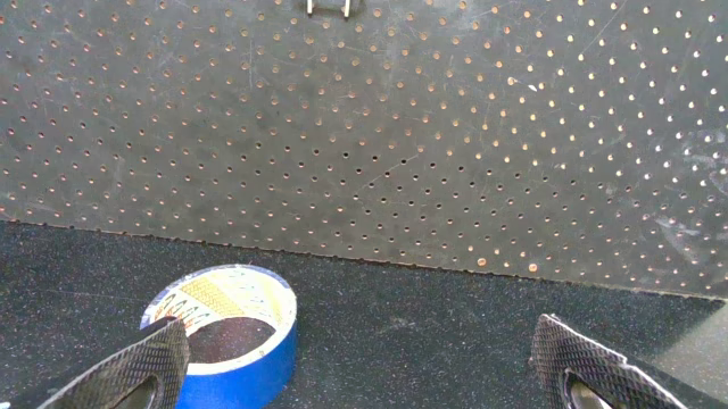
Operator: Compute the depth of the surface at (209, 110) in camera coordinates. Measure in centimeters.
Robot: I'd say 32 cm.
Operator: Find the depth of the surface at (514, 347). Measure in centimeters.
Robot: I'd say 30 cm.
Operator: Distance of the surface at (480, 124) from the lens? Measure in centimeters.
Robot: Close to 32 cm.
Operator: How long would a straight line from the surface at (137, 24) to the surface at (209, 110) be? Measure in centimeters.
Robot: Around 8 cm.
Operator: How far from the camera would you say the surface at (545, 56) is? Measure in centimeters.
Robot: Its depth is about 30 cm.
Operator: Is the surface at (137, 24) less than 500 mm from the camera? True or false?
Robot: true
